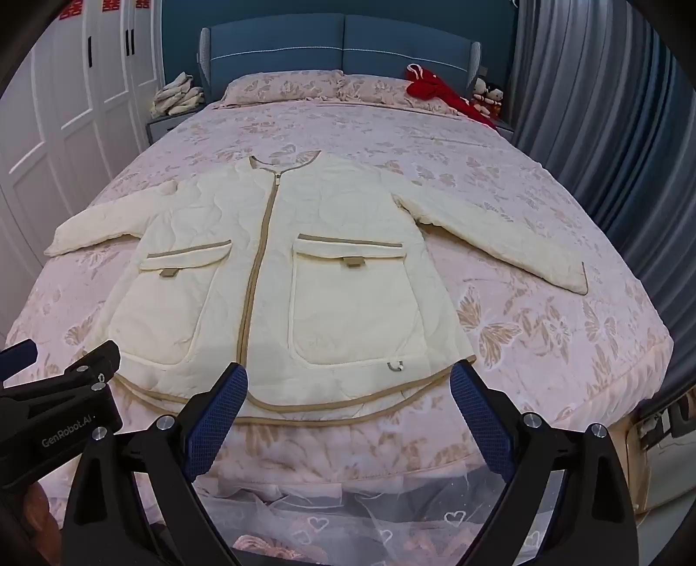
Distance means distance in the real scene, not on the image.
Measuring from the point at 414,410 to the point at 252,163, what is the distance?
2.071 ft

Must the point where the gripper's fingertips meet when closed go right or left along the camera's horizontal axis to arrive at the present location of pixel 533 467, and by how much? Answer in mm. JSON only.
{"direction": "right", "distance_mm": 47}

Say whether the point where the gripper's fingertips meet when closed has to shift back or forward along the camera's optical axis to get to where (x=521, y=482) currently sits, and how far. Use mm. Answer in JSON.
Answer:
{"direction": "back", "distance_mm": 85}

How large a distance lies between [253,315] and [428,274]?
24.0 cm

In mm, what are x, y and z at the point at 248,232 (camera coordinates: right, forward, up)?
(-165, 414, 100)

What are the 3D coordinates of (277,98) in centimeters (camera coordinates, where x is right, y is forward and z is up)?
(-39.0, 114.7, 105.3)

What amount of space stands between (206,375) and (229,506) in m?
0.148

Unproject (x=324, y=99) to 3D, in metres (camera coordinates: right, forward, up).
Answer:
(-0.135, 1.169, 1.030)

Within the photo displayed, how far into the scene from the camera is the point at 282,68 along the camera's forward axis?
1.246m

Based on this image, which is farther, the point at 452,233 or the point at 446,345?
the point at 452,233

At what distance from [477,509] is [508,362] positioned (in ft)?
0.638

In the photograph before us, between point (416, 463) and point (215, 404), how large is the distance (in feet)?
0.783

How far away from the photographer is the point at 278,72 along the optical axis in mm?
1150

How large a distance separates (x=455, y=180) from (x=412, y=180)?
0.140m

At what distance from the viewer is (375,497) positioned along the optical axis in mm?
213

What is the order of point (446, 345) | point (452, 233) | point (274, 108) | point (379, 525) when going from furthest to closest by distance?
point (274, 108) > point (452, 233) > point (446, 345) > point (379, 525)

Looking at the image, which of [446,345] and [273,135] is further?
[273,135]

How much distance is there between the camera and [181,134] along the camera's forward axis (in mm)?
839

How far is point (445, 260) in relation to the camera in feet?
1.409

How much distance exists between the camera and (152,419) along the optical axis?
0.738 feet

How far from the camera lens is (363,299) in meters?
0.330

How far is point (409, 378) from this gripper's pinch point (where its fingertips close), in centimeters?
17.2

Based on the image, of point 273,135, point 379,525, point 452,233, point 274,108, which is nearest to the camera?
point 379,525

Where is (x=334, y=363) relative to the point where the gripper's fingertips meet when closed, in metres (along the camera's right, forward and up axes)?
(-0.017, 0.147, -0.037)

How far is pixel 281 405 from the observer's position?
0.245 meters

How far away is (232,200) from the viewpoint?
1.543ft
